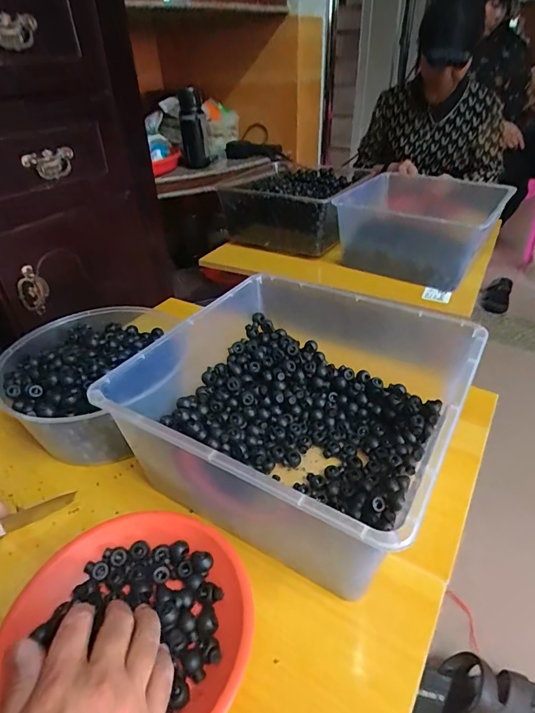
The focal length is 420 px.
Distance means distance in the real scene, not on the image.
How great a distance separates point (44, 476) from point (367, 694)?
38.6cm

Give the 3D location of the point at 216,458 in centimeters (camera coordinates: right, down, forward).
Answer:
(-3.8, 7.7, 31.8)

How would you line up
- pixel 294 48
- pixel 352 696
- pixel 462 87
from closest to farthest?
pixel 352 696
pixel 462 87
pixel 294 48

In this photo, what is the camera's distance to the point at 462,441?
1.573 ft

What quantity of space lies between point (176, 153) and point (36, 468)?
1188 mm

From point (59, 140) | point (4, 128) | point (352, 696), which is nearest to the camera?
point (352, 696)

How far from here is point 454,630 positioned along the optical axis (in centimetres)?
73.2

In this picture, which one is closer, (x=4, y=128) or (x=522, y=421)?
(x=4, y=128)

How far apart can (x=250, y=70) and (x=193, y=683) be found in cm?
156.3

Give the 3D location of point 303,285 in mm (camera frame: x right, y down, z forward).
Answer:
(47, -92, 546)

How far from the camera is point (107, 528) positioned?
0.402 m

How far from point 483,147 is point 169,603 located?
1.380 meters

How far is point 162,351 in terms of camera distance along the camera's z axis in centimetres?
45.6

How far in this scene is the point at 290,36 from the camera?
4.167 feet

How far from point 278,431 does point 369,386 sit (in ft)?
0.427

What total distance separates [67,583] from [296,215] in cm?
76.6

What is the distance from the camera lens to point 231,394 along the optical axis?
1.668 ft

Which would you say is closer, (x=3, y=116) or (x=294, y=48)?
(x=3, y=116)

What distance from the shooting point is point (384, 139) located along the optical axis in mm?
1336

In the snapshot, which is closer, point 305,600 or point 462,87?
point 305,600

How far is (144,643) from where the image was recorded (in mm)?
291

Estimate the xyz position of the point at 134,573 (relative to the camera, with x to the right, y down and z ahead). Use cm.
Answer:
(-12.0, 19.6, 37.9)

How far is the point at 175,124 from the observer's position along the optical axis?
1.409m
